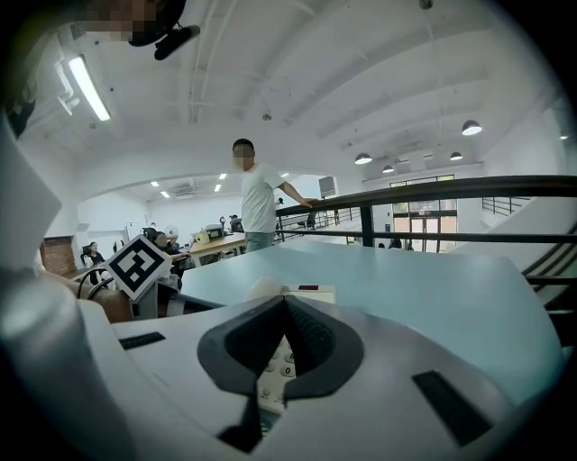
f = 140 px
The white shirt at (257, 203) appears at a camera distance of 123 cm.
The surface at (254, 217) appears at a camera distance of 125 cm.
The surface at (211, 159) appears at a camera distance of 275 cm.
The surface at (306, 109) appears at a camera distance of 289 cm.
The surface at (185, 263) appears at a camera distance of 158 cm.
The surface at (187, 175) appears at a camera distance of 252 cm.
